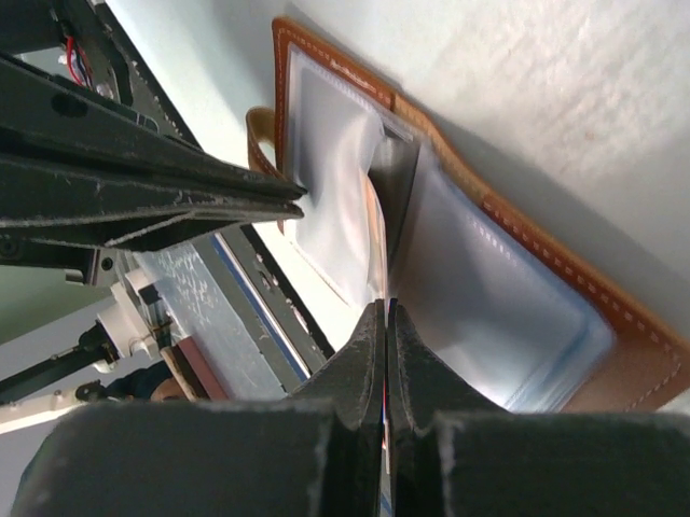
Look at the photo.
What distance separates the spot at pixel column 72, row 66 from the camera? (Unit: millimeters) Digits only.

371

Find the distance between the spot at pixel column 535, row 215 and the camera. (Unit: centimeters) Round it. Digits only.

11

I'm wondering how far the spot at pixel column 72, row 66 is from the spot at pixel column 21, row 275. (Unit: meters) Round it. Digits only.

1.50

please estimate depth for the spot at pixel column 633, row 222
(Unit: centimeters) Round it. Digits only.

9

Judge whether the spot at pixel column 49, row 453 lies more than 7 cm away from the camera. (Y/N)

N.

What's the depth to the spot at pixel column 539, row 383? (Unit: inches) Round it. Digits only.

5

